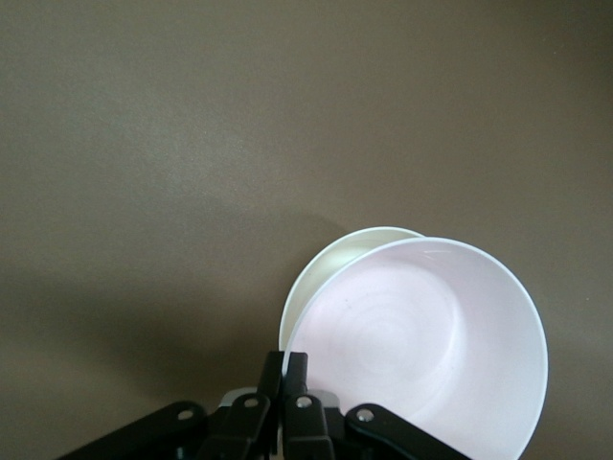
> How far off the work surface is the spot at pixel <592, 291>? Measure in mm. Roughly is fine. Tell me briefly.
It's 0 millimeters up.
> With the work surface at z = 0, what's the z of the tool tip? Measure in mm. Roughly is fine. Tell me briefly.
The drop is 68 millimeters.
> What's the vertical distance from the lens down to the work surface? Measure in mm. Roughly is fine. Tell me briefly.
It's 229 millimeters up.
